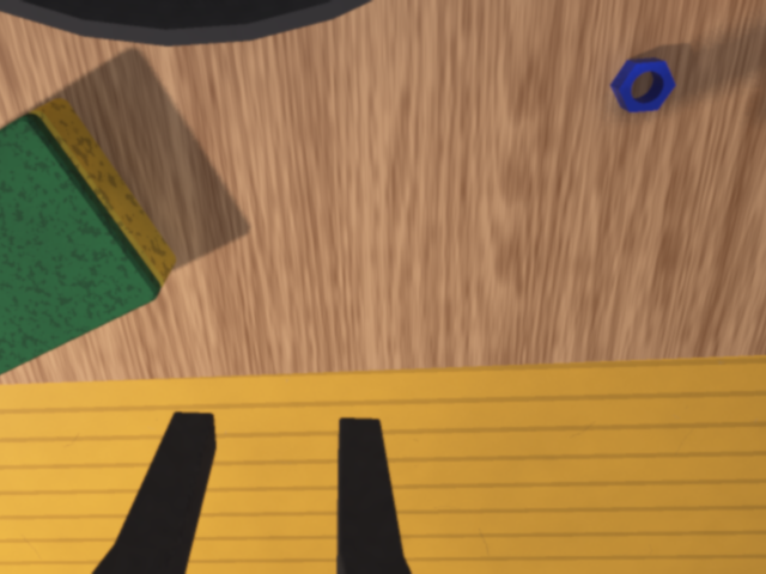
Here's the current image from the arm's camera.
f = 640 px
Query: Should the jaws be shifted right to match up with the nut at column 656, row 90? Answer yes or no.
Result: Yes
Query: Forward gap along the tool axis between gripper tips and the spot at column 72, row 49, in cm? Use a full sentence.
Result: Depth-wise, along the approach, the spot at column 72, row 49 lies in front of the fingers by 9.2 cm.
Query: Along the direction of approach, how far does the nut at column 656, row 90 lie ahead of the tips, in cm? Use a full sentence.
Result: In the pointing direction, the distance still to close between the jaws and the nut at column 656, row 90 is 8.7 cm.
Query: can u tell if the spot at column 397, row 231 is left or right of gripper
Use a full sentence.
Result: To grasp the spot at column 397, row 231, the jaws have to slide right.
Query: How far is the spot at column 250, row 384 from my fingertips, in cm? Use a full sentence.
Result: The distance from the fingertips to the spot at column 250, row 384 is 10.9 cm.
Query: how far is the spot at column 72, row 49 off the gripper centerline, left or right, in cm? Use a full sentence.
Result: The TCP must translate sideways to align with the spot at column 72, row 49, by 6.4 cm to the left.
